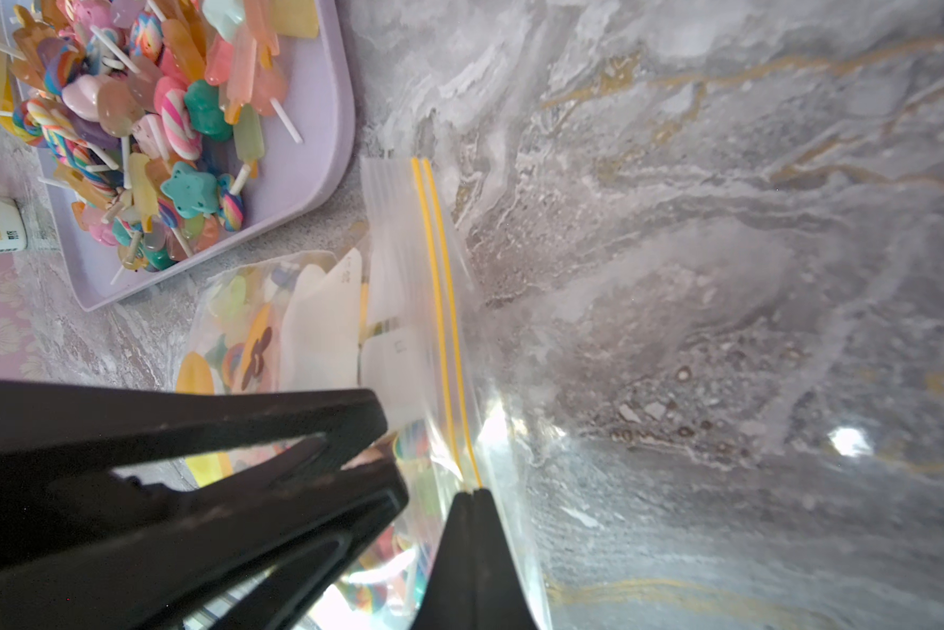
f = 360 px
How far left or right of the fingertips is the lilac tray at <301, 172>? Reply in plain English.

About 74 millimetres to the left.

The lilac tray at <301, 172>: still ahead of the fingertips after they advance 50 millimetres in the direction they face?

yes

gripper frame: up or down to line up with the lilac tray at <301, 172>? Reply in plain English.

Move up.

